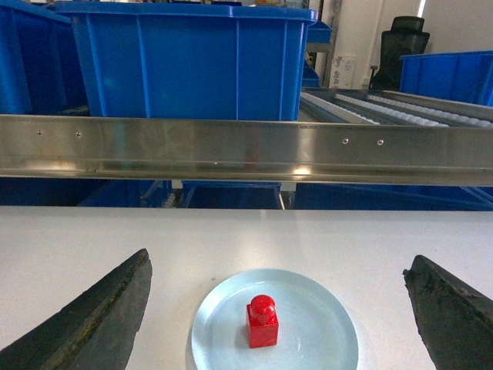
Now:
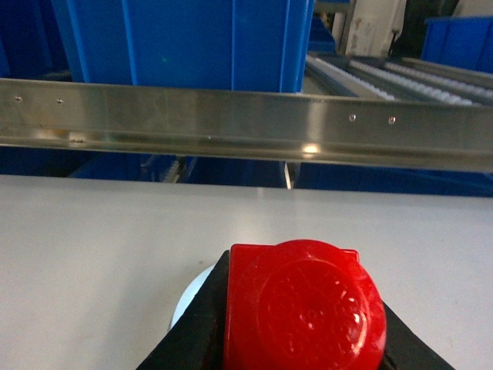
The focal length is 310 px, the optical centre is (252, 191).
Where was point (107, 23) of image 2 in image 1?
[125, 65]
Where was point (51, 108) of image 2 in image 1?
[70, 140]
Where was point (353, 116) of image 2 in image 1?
[346, 140]
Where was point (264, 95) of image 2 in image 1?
[266, 123]
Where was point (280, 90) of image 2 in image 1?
[280, 119]
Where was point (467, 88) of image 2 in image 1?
[444, 114]
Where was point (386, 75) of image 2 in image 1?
[369, 105]
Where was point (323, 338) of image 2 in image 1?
on the gripper
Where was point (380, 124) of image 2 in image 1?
[370, 146]
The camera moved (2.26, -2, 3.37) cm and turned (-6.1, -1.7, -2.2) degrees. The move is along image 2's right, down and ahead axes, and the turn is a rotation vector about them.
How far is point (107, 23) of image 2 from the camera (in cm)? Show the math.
Match in image 1: (125, 65)
Lens distortion: small
Without the rotation = (125, 65) rotated by (6.1, 1.7, 2.2) degrees = (135, 22)
Shift in x = 135 - 107 = 28 px
Pixels from centre = 135 - 252 = -117 px
Depth = (focal length · move right - pixels from centre · move ahead) / shift = (310 · 2.26 - (-117) · 3.37) / 28 = (700.6 - (-394.29)) / 28 = 1094.89 / 28 = 39.1 cm
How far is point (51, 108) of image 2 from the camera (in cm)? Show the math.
Match in image 1: (70, 140)
Lens distortion: small
Without the rotation = (70, 140) rotated by (6.1, 1.7, 2.2) degrees = (81, 100)
Shift in x = 81 - 51 = 30 px
Pixels from centre = 81 - 252 = -171 px
Depth = (focal length · move right - pixels from centre · move ahead) / shift = (310 · 2.26 - (-171) · 3.37) / 30 = (700.6 - (-576.27)) / 30 = 1276.87 / 30 = 42.6 cm
